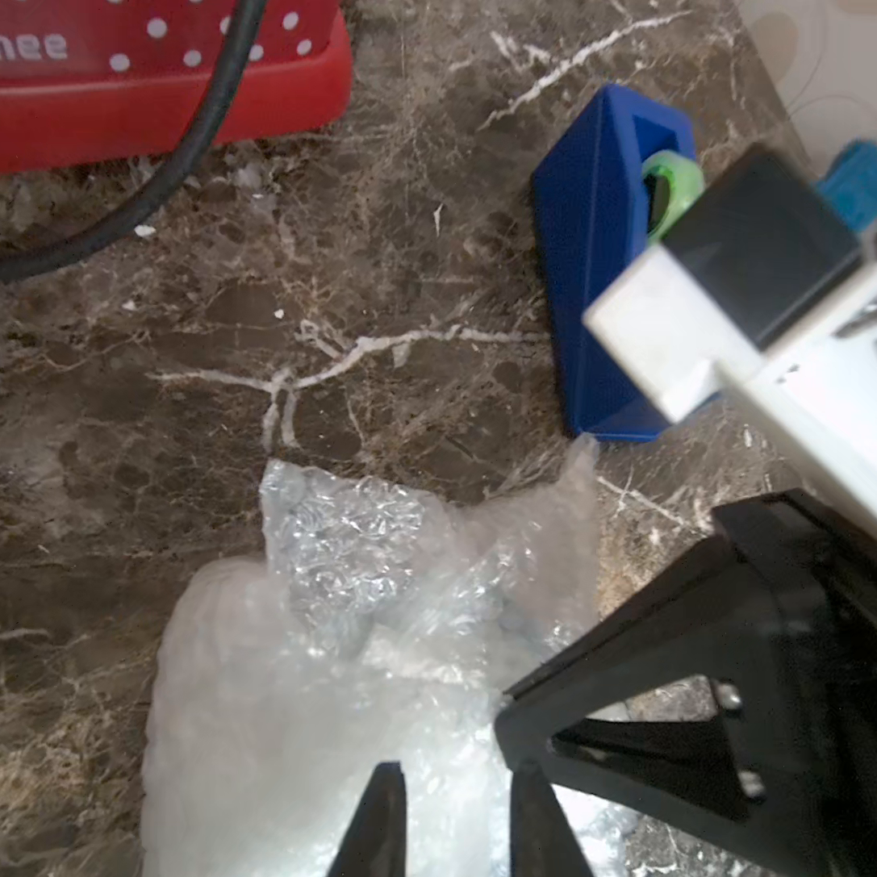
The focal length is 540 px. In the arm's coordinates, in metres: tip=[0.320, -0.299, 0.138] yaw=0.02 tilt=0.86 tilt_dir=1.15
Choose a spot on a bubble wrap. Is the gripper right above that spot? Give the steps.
Bubble wrap: at (343, 653)
Going straight down, the gripper lands at: (361, 744)
Gap right in the image ≈ -0.006 m
Gap up in the image ≈ 0.022 m
Image right, in the arm's axes = (cos(yaw), sin(yaw)) = (cos(0.02), sin(0.02)) = (1.000, 0.020)
Image up, in the arm's axes = (-sin(yaw), cos(yaw)) = (-0.020, 1.000)
Move = gap right · image right + gap up · image up = -0.006 · (1.000, 0.020) + 0.022 · (-0.020, 1.000) = (-0.006, 0.022) m
New position = tip + move = (0.320, -0.299) + (-0.006, 0.022) = (0.314, -0.277) m
Length of the move = √((-0.006)² + 0.022²) = 0.023 m
Lined up (within 0.02 m)? 0.023 ≥ 0.02, so no
